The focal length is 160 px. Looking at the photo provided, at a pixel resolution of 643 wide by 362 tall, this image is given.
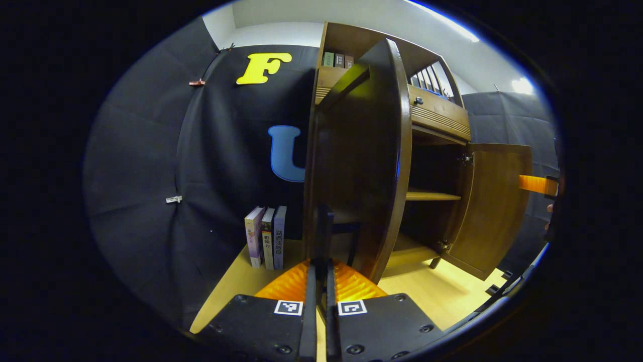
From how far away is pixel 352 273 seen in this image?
0.091 metres

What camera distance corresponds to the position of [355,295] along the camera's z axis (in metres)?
0.064

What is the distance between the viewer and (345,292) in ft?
0.226

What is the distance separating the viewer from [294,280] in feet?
0.277

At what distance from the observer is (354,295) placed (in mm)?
64

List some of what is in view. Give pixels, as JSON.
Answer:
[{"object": "dark upright handle", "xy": [324, 236]}]
